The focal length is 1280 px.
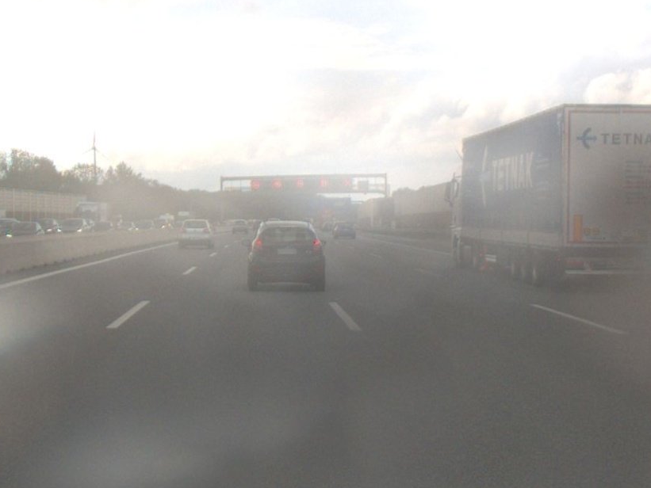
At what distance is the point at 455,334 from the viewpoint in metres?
17.3

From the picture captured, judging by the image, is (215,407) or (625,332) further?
(625,332)

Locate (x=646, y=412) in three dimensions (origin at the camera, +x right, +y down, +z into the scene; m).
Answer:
(2.57, 1.28, 10.38)

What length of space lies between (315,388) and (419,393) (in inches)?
37.4

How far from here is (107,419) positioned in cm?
974

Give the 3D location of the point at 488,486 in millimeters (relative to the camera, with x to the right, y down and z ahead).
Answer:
(951, 1353, 7580)

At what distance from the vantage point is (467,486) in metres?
7.51

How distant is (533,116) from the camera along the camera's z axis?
31.5m

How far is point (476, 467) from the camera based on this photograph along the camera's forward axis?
8131 mm

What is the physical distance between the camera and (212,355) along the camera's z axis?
1443 centimetres

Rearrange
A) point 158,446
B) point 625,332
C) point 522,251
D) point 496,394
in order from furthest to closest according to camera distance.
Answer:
1. point 522,251
2. point 625,332
3. point 496,394
4. point 158,446

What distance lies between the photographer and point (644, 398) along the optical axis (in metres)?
11.4

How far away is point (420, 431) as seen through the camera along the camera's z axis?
9.35m

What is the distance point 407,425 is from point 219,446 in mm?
1631

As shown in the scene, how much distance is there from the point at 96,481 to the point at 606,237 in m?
21.3

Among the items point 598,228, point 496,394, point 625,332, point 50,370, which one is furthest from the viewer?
point 598,228

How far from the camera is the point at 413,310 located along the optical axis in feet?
71.2

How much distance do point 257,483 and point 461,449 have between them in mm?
1801

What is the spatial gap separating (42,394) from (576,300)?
604 inches

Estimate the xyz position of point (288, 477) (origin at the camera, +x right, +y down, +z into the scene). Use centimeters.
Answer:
(-22, 133, 769)

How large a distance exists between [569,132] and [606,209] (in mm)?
1792

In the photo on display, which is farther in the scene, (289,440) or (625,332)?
(625,332)

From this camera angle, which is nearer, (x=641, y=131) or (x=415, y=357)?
(x=415, y=357)
